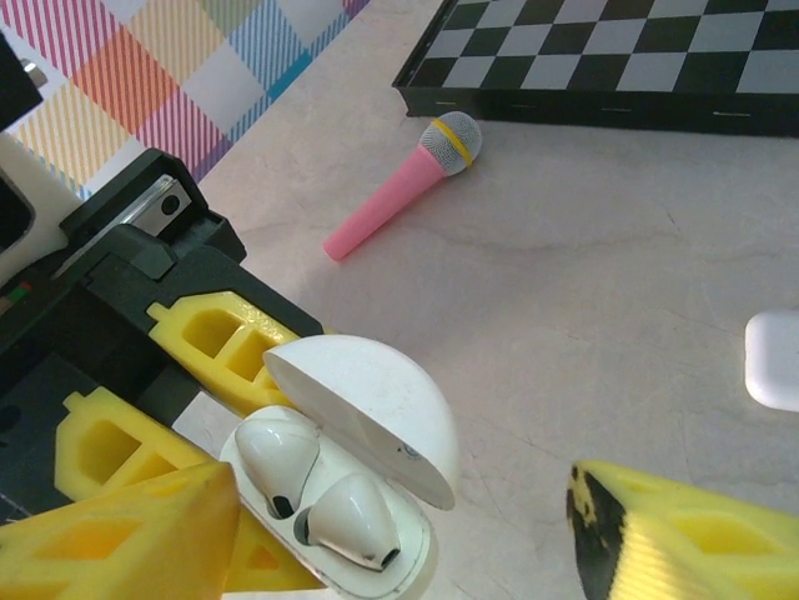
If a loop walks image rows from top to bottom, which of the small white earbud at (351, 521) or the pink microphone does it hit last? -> the small white earbud
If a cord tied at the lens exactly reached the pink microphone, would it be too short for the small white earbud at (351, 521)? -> no
